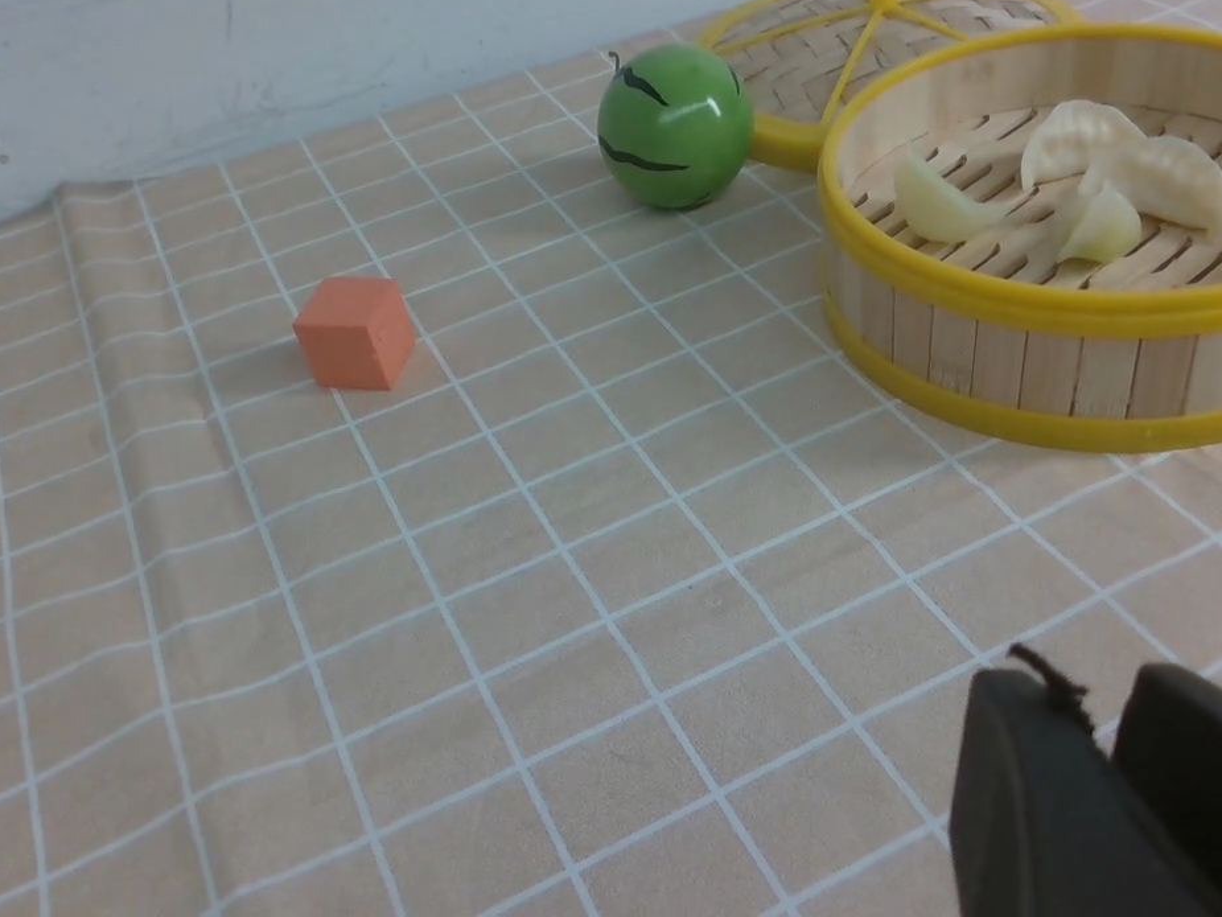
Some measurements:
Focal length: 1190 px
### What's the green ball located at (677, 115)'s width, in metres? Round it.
I'd put it at 0.07 metres.

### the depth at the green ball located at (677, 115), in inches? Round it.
22 inches.

